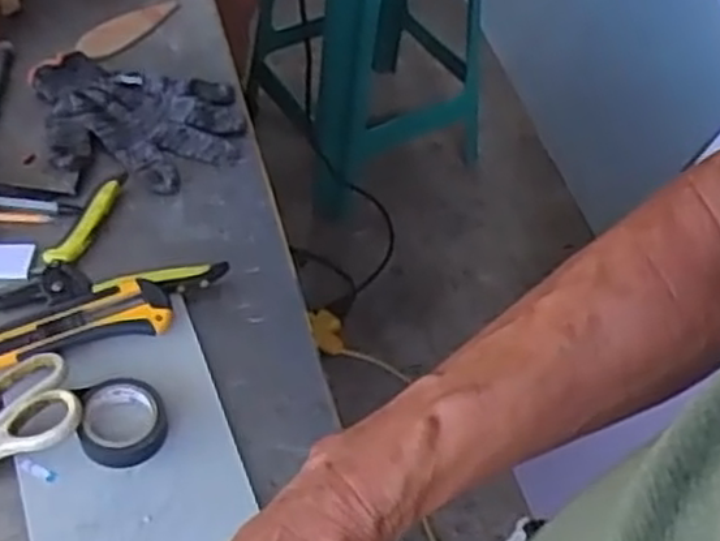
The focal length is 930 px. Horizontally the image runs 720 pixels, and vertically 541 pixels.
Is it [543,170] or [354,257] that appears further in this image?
[543,170]

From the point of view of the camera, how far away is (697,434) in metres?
0.319

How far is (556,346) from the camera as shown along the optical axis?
396 mm

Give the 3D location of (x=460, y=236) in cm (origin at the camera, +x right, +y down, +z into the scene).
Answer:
(18.9, -6.4, 180.9)

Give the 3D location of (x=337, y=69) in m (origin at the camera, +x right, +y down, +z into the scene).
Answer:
(-0.042, -0.361, 1.705)

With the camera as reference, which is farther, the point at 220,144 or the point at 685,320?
the point at 220,144

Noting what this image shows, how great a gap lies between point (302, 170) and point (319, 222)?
19.0 cm

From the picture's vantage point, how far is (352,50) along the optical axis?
5.594 feet

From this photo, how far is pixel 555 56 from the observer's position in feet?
6.170

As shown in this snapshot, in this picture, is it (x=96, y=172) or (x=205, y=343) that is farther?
(x=96, y=172)

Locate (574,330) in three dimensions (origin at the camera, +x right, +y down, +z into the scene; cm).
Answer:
(8.9, 2.5, 39.6)

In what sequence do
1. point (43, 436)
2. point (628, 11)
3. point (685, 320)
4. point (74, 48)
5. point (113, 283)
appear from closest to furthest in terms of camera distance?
point (685, 320) → point (43, 436) → point (113, 283) → point (74, 48) → point (628, 11)

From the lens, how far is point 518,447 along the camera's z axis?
0.394 metres

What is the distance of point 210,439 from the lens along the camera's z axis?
59.4 cm

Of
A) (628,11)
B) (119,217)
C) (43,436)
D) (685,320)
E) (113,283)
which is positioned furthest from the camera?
(628,11)

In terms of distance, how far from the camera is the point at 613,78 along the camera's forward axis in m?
1.888

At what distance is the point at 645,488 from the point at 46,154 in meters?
0.597

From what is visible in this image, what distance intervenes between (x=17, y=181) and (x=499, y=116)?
1.299 meters

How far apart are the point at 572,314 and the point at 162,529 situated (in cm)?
30.0

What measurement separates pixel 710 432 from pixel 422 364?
1.281m

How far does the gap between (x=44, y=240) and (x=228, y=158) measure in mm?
169

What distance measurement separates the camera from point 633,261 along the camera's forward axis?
40.6 cm

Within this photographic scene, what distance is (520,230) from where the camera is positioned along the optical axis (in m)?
1.857
